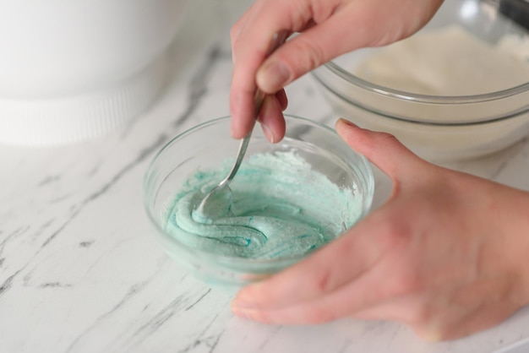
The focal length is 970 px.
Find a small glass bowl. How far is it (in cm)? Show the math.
Pixel: (224, 148)
Edges: (148, 215), (362, 156)
Span in the image = sqrt((362 - 148)^2 + (215 - 156)^2) = 222 px
True span: about 12.8 cm
Depth = focal length * true span / span in the image = 970 * 12.8 / 222 = 55.9 cm
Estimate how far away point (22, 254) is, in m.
0.543
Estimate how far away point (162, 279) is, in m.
0.529
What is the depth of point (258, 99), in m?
0.509
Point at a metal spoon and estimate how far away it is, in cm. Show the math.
Pixel: (246, 138)
Edges: (202, 213), (285, 32)
Span in the image = sqrt((285 - 202)^2 + (213 - 32)^2) = 199 px
True span: about 10.5 cm
Depth = focal length * true span / span in the image = 970 * 10.5 / 199 = 51.2 cm
